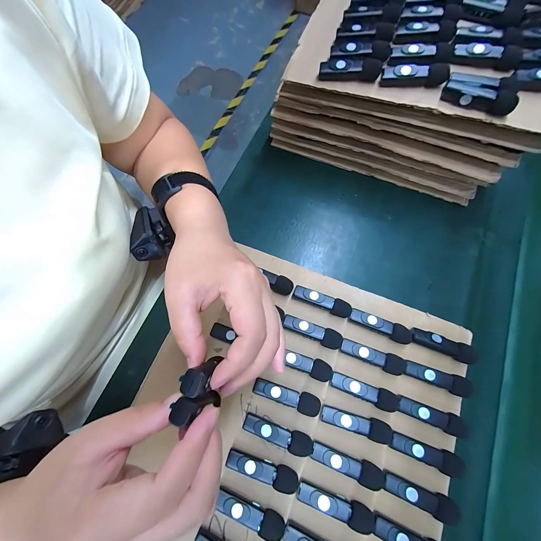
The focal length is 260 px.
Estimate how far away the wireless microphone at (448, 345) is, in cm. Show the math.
Opposite edges: (412, 335), (477, 358)
Real size across the line of sight ~ 7.1 cm
Apparent size = sqrt((477 - 412)**2 + (358 - 335)**2) = 69 px
Distance = focal length * real size / apparent size = 260 * 7.1 / 69 = 26.8 cm
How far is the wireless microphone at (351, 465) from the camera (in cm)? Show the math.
Opposite edges: (313, 445), (384, 483)
Real size across the line of sight ~ 7.3 cm
Apparent size = sqrt((384 - 313)**2 + (483 - 445)**2) = 81 px
Distance = focal length * real size / apparent size = 260 * 7.3 / 81 = 23.4 cm
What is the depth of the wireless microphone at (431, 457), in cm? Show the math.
Opposite edges: (392, 436), (464, 471)
Real size across the line of sight ~ 7.4 cm
Apparent size = sqrt((464 - 392)**2 + (471 - 436)**2) = 80 px
Distance = focal length * real size / apparent size = 260 * 7.4 / 80 = 24.1 cm
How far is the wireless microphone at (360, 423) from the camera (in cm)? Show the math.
Opposite edges: (322, 410), (392, 437)
Real size across the line of sight ~ 7.1 cm
Apparent size = sqrt((392 - 322)**2 + (437 - 410)**2) = 75 px
Distance = focal length * real size / apparent size = 260 * 7.1 / 75 = 24.6 cm
